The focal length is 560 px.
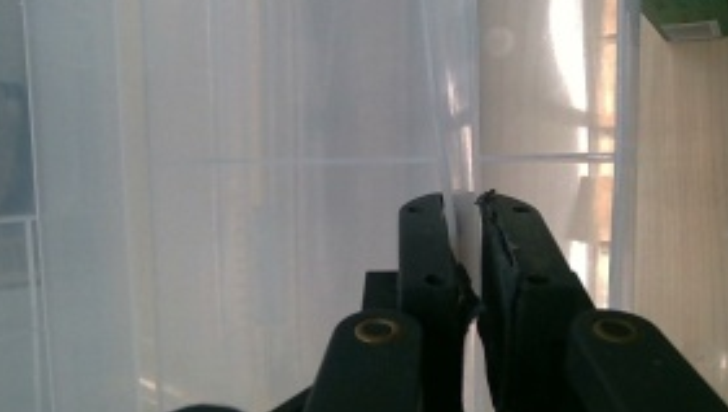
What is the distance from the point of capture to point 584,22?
0.826 feet

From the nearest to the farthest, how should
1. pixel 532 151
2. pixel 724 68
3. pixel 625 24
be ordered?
pixel 724 68, pixel 625 24, pixel 532 151

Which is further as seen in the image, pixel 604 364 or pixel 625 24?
pixel 625 24

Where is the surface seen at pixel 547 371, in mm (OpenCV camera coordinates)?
(26, 24, 78)

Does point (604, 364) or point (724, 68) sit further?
point (724, 68)

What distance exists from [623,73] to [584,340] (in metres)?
0.211

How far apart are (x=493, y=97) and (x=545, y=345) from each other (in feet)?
0.721

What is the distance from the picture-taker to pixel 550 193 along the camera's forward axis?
0.266 m

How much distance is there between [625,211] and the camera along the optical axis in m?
0.247

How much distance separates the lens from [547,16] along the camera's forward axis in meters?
0.261

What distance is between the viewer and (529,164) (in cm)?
27.1

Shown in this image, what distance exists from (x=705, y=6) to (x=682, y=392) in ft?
0.538

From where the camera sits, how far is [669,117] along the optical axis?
0.233 meters

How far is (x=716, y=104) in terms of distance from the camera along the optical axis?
0.223 meters

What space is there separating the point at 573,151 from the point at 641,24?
6.2cm

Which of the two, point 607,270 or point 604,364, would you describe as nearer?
point 604,364

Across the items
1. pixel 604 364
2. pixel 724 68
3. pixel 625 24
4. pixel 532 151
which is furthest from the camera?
pixel 532 151

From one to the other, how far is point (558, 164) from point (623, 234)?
0.145 ft

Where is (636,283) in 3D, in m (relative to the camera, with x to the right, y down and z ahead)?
(0.124, 0.035, 0.246)

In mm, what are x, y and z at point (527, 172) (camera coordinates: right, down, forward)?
(81, -17, 272)

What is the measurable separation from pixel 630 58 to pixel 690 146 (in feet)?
0.153

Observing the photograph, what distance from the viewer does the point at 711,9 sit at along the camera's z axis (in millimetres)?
179

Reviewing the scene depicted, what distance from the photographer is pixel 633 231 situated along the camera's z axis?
9.66 inches
